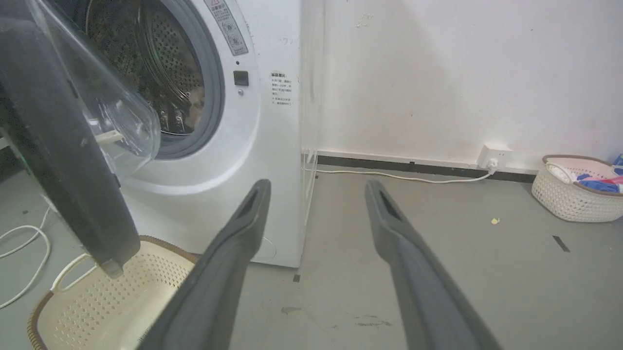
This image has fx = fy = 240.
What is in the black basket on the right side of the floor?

That basket is cream, not black; it holds some cloth items.

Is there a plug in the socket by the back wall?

Yes, a white one.

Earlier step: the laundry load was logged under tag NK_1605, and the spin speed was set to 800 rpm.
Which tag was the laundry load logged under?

NK_1605

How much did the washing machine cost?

Can't tell from the photo.

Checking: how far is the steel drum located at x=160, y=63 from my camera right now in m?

0.399 m

